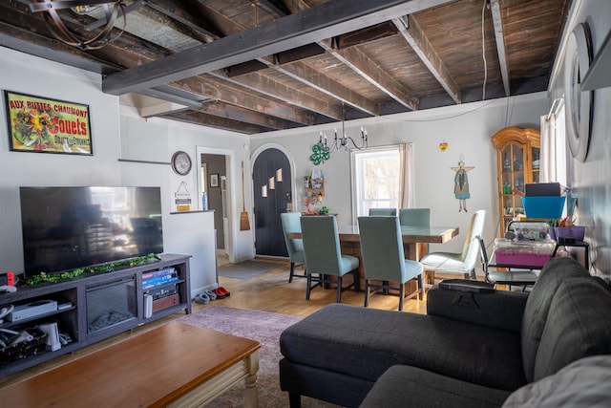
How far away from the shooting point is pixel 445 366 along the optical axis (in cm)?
156

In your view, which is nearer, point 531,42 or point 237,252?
point 531,42

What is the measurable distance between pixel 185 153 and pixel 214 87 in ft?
6.12

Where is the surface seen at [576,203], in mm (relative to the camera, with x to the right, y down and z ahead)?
(1784, -6, 2414)

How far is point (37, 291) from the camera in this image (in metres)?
2.64

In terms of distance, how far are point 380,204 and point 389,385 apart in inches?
179

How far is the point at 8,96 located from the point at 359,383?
3291 millimetres

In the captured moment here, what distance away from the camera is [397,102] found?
5.35 metres

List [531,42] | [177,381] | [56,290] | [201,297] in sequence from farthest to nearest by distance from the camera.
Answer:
[201,297], [531,42], [56,290], [177,381]

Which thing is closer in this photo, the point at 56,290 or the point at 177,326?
the point at 177,326

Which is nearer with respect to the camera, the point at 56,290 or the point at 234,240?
the point at 56,290

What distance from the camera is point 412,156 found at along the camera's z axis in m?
5.32

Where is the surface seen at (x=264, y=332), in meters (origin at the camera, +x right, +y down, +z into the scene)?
(-0.35, 1.10, 3.16)

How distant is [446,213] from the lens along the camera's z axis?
5.16 metres

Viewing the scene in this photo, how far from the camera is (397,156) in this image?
18.4 feet

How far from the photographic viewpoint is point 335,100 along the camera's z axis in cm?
525

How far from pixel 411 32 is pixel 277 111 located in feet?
9.11

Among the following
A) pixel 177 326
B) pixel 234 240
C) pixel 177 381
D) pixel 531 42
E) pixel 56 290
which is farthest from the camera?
pixel 234 240

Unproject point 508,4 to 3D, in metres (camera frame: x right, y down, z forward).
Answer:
(1.43, -1.40, 2.57)

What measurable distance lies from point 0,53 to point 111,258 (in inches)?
71.2

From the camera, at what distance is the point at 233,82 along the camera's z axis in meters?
3.91

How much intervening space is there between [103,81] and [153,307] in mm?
2192

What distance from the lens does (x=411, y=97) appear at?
4957mm
